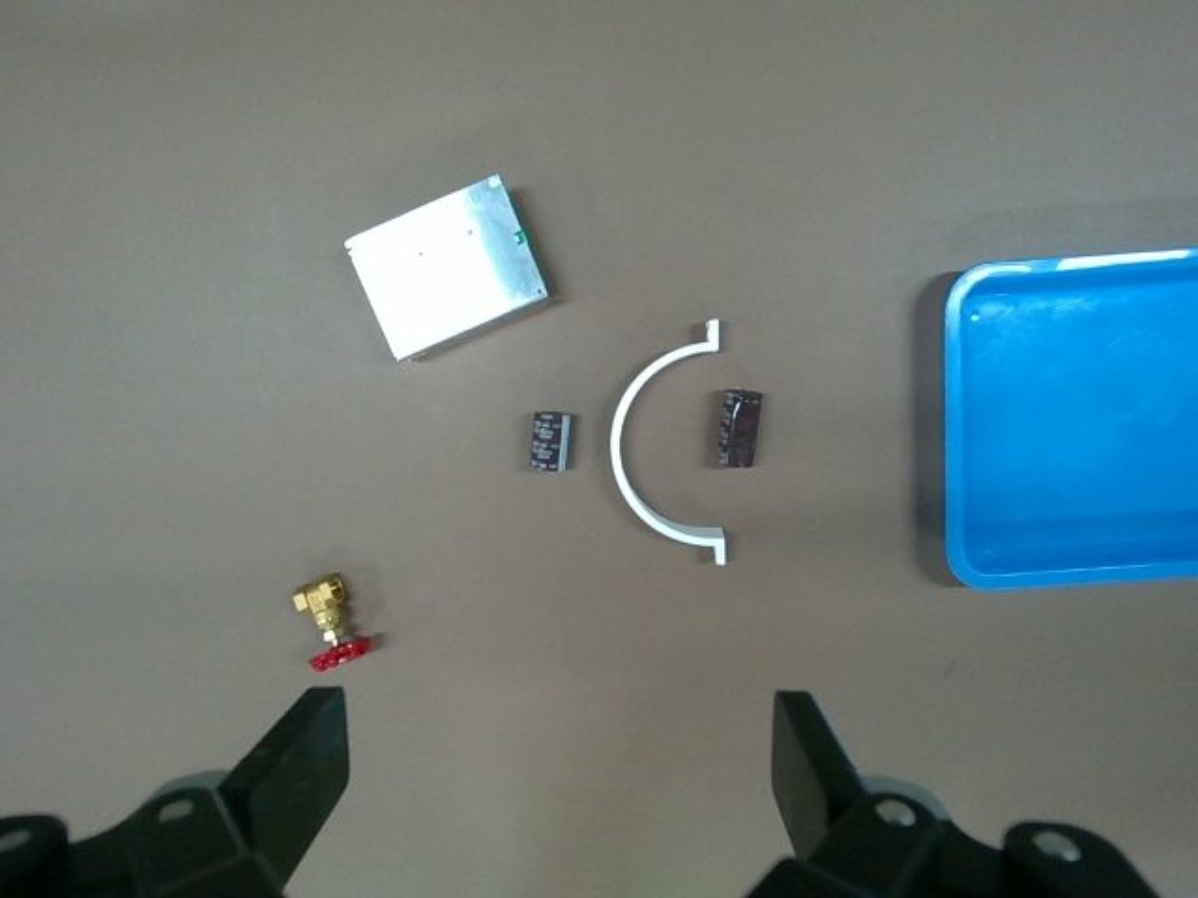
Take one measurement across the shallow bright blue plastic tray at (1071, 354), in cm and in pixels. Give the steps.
True size: about 26.0 cm
Edge pixels: (1071, 259), (1071, 582)
Size in the image = 582 - 259 = 323 px
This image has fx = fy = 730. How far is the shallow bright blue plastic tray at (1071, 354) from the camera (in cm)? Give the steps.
Distance = focal length * true size / size in the image = 730 * 26.0 / 323 = 58.8 cm
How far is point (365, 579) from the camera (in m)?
0.63
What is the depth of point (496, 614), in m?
0.63
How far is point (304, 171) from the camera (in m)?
0.58
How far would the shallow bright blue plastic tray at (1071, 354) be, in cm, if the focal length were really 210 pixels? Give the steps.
Distance = focal length * true size / size in the image = 210 * 26.0 / 323 = 16.9 cm
